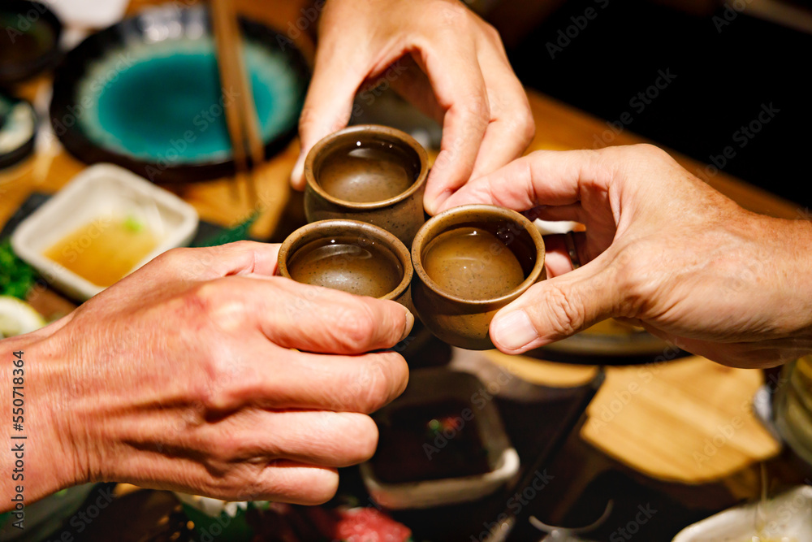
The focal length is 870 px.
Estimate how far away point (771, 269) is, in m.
0.306
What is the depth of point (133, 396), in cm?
27.5
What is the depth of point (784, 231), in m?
0.316
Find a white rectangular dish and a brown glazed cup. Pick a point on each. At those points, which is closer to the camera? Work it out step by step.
White rectangular dish: at (102, 206), depth: about 46.0 cm
Brown glazed cup: at (470, 286), depth: about 32.4 cm
Depths: 32.4 < 46.0
Closer to the camera: brown glazed cup
